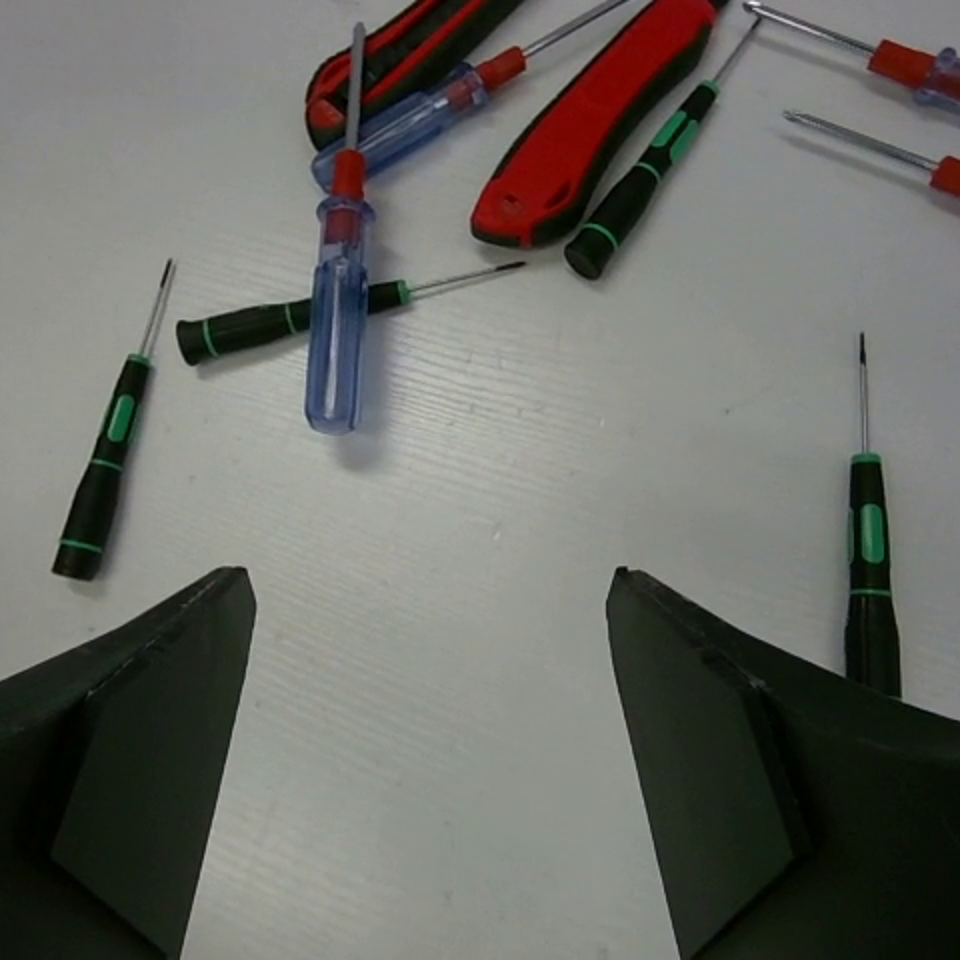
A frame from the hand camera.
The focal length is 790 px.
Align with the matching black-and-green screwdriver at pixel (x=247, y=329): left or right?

left

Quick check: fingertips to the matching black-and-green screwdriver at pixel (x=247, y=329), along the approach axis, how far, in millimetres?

176

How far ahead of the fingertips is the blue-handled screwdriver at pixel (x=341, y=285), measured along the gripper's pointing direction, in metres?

0.173

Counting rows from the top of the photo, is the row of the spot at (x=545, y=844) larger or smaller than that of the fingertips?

larger

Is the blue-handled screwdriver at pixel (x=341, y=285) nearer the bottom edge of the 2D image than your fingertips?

no

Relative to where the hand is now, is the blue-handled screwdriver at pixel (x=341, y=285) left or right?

left

